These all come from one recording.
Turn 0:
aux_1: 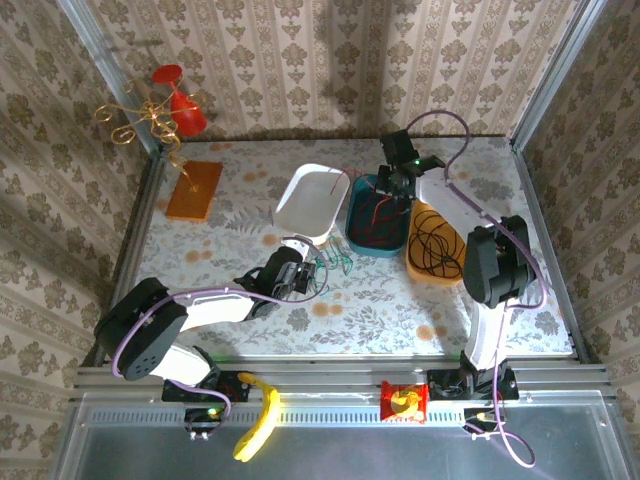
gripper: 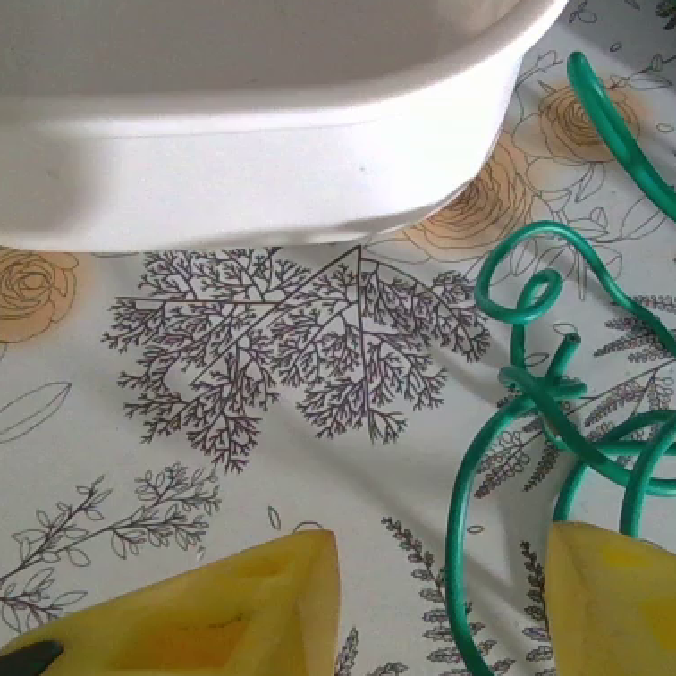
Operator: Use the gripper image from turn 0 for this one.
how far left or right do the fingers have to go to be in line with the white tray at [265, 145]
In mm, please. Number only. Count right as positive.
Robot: -29
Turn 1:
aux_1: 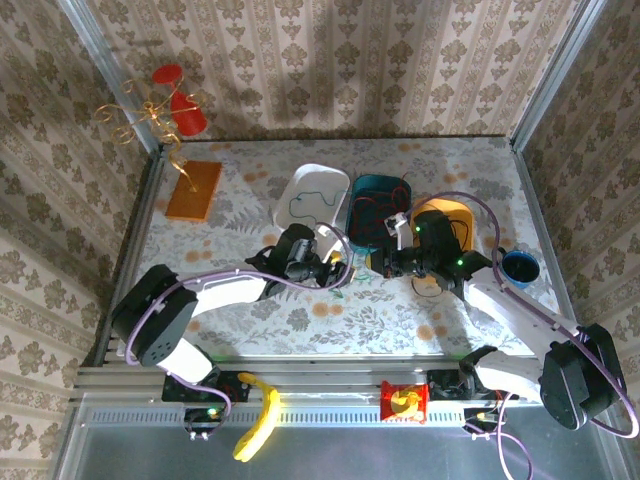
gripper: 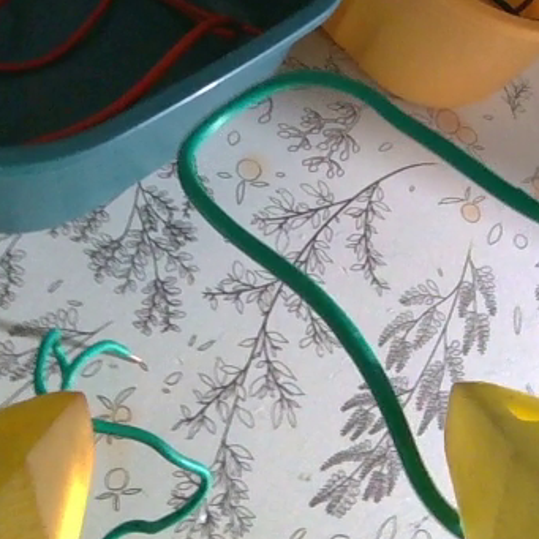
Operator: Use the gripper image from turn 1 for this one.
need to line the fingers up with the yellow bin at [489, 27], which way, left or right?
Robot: right
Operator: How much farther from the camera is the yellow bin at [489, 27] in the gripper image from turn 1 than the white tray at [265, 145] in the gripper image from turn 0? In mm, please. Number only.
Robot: 84
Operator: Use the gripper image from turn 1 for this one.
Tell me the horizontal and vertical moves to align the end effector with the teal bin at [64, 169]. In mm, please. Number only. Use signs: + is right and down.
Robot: -46, -16
